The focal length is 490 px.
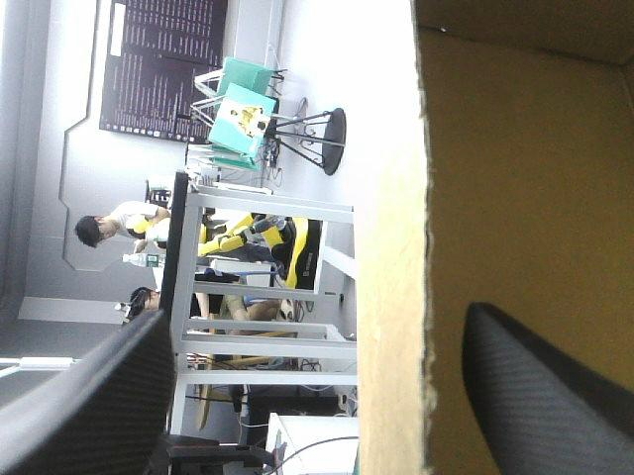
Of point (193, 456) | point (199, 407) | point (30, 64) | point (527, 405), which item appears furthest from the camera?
point (30, 64)

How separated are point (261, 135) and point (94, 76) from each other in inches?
118.32

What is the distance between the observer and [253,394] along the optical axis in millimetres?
2975

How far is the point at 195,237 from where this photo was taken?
1959mm

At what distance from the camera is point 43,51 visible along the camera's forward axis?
5.360m

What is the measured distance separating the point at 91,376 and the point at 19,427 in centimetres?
1.6

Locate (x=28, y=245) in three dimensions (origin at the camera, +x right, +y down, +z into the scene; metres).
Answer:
(-3.170, 0.368, 5.507)

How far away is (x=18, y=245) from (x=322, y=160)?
3.566 metres

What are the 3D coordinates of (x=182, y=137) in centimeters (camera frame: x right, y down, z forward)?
(-150.1, -87.6, 565.0)

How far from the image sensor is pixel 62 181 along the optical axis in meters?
5.484

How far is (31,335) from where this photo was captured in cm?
518.3

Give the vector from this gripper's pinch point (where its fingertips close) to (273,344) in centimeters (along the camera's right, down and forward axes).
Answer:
(-15.3, 47.9, 177.4)

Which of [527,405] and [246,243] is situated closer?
[527,405]

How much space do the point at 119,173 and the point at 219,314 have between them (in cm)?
271.5

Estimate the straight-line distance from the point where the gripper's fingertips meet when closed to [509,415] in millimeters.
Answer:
44

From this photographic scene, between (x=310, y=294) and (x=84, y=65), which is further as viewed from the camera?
(x=84, y=65)

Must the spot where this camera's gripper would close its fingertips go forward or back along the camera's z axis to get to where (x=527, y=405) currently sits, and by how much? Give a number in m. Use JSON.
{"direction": "back", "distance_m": 0.031}

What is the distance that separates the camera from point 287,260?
361.6 centimetres

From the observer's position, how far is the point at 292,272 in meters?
3.557

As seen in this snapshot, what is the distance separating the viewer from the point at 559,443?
78 millimetres

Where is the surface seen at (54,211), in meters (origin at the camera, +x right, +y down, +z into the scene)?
(-2.872, -0.019, 5.500)

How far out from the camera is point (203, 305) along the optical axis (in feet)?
11.608

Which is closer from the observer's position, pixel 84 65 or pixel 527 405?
pixel 527 405

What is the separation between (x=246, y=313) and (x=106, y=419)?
3625mm

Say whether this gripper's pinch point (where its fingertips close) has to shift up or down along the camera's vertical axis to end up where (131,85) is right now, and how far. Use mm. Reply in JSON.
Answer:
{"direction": "up", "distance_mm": 1459}

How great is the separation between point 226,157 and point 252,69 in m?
0.652

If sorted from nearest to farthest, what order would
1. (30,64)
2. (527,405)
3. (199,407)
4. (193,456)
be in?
1. (527,405)
2. (193,456)
3. (199,407)
4. (30,64)
